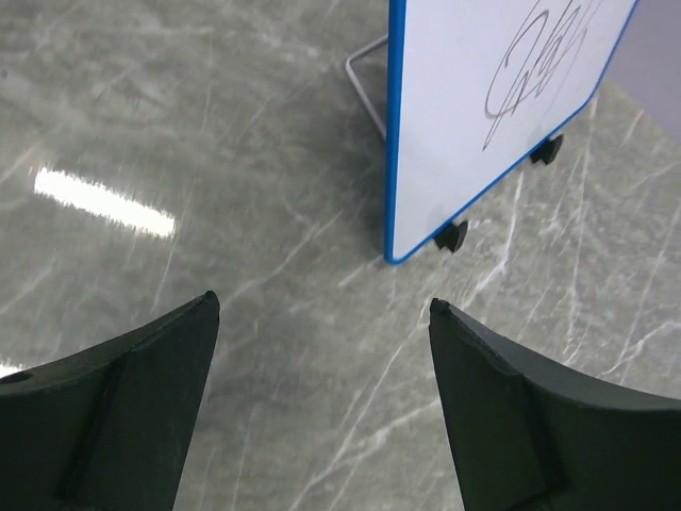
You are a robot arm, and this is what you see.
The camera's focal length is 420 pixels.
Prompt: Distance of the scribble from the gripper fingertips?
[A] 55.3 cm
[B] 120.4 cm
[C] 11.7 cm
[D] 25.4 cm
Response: [D] 25.4 cm

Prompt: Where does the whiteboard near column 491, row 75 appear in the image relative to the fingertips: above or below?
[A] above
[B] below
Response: [A] above

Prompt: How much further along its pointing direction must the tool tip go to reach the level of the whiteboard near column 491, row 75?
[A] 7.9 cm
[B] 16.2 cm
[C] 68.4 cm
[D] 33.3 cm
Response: [B] 16.2 cm

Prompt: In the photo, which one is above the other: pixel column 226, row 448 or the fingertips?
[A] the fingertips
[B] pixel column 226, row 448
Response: [A] the fingertips

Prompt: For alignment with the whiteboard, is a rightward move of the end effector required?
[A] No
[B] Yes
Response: [B] Yes

